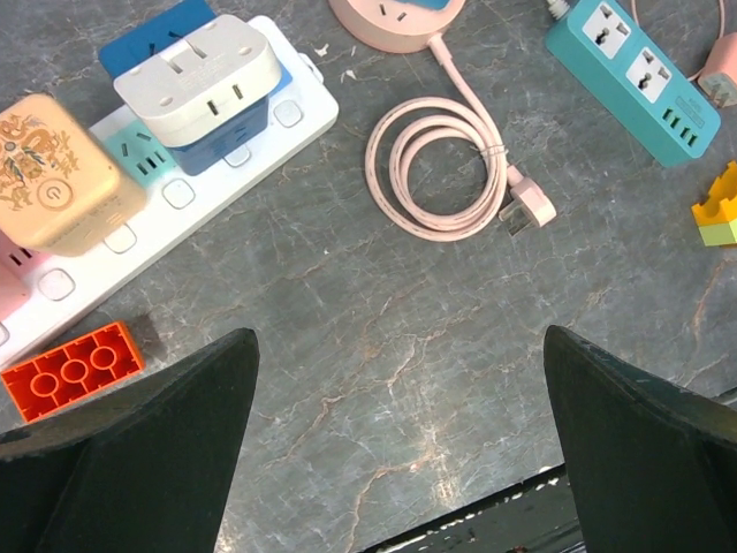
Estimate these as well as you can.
Query: If this photo were printed on thin paper and viewed from the front, which side would the white power strip at (73, 282) be on, left or right?
Result: left
Query: A person stands in front of the camera, facing it. Which of their hands, left or right, is nearer to the white power strip at (73, 282)?
Result: right
